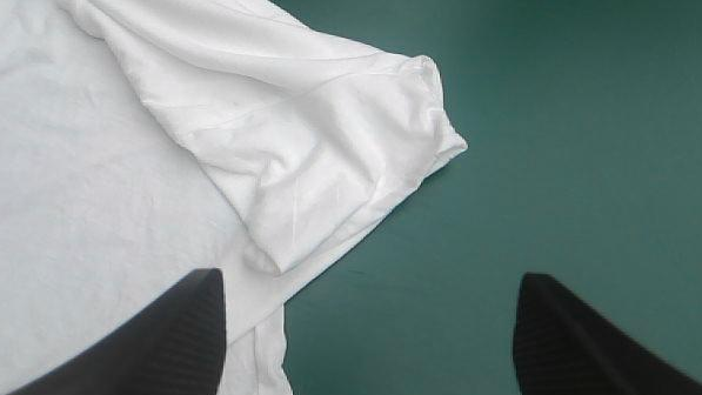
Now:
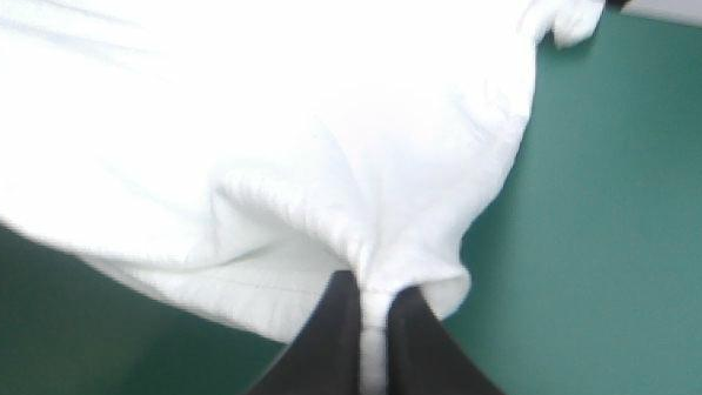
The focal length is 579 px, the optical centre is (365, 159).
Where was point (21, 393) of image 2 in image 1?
out of view
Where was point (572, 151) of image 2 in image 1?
out of view
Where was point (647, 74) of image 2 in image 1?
out of view
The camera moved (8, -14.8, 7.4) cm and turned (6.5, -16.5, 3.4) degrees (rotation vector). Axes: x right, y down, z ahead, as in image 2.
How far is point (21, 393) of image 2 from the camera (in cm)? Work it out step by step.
Match in image 1: out of view, so can't triangulate
Depth ~ 38.4 cm
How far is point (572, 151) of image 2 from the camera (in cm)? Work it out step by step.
Match in image 1: out of view, so can't triangulate
Depth ~ 39.9 cm
